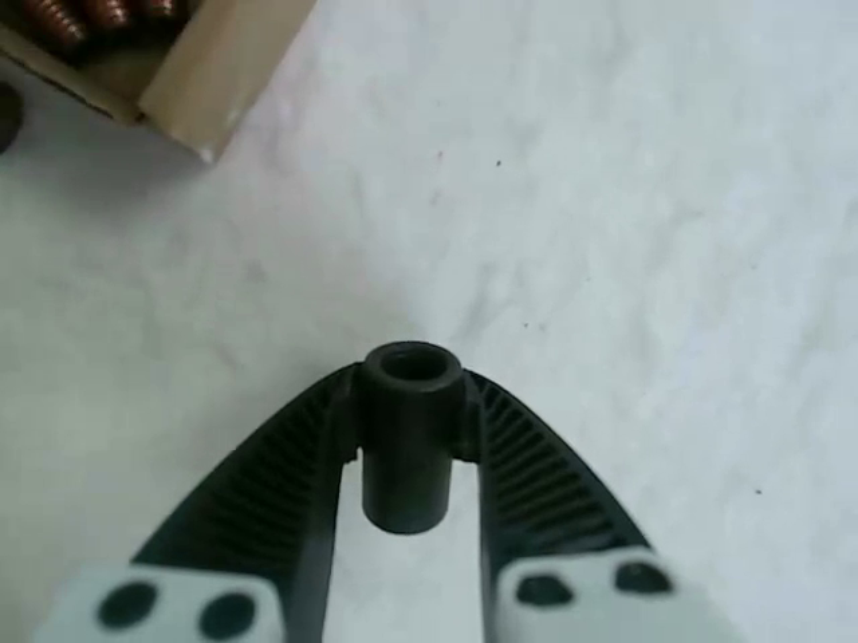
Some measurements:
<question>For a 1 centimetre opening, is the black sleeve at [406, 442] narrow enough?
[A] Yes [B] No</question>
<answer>B</answer>
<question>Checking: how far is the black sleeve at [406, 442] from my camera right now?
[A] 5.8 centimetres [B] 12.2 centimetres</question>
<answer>B</answer>
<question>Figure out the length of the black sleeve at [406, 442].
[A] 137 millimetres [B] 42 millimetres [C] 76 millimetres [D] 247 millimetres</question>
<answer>B</answer>
